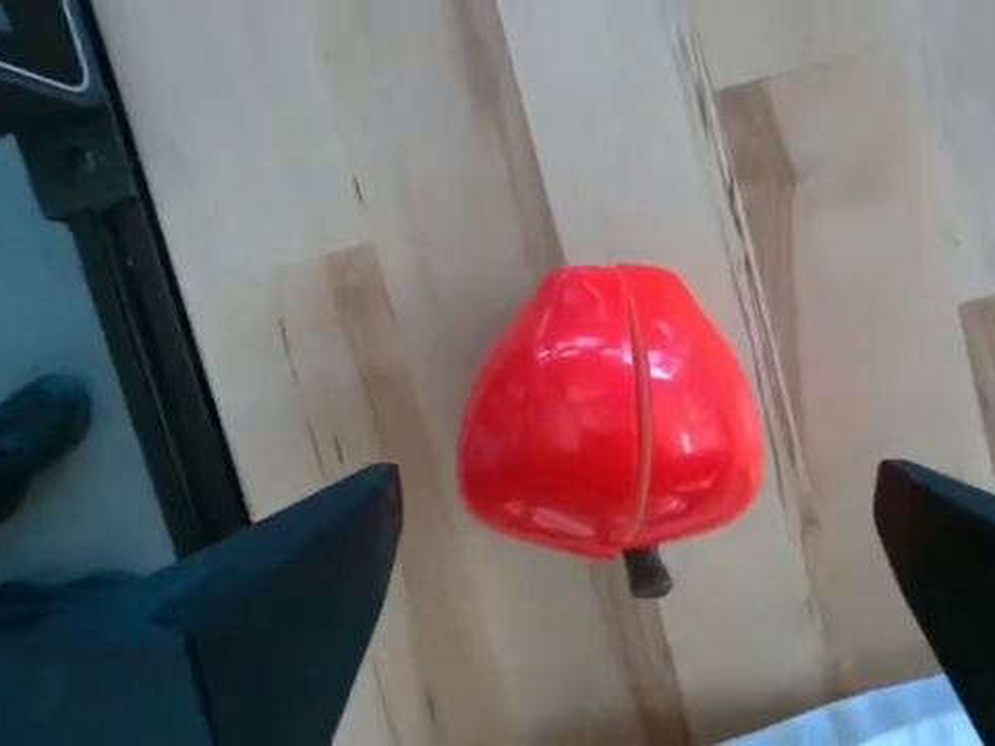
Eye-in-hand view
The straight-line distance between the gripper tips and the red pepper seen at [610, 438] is 1.4 cm.
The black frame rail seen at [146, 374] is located 13.6 cm from the end effector's fingertips.
